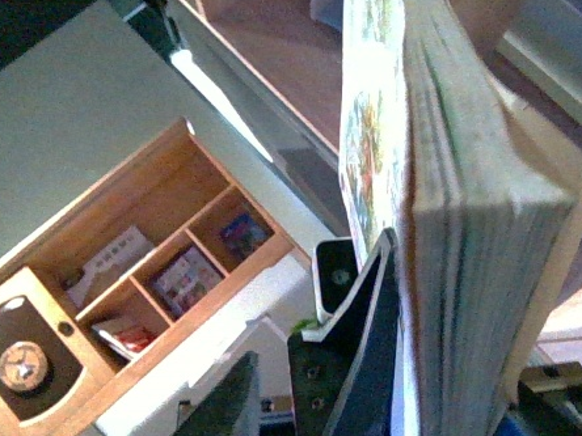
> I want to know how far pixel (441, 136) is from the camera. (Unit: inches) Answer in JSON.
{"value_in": 2.9}
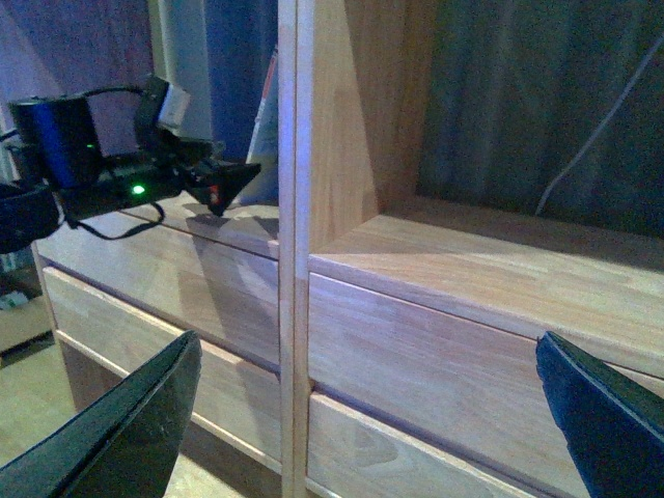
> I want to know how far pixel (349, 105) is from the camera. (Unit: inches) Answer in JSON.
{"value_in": 16.6}
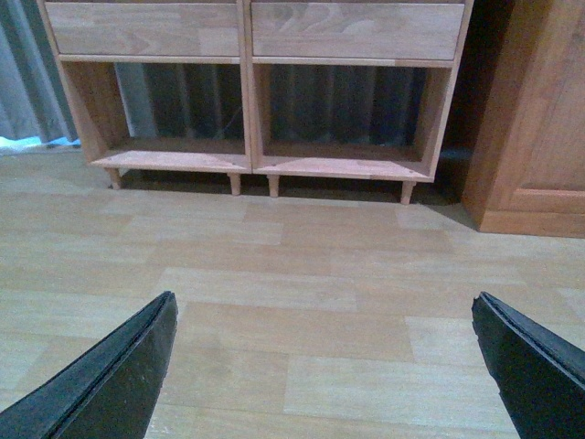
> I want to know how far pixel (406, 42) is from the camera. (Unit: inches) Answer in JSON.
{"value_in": 37.0}
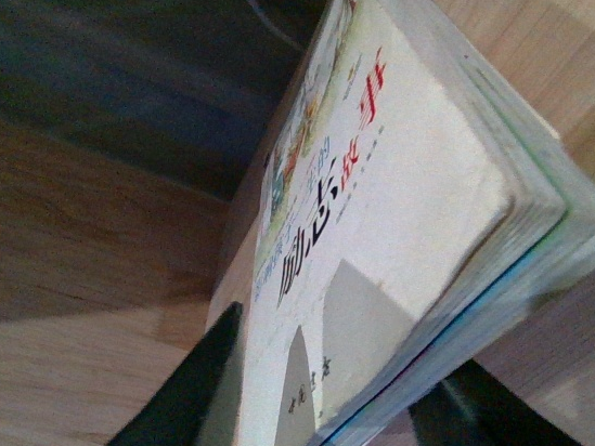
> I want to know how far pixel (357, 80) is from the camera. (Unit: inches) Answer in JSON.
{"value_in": 4.9}
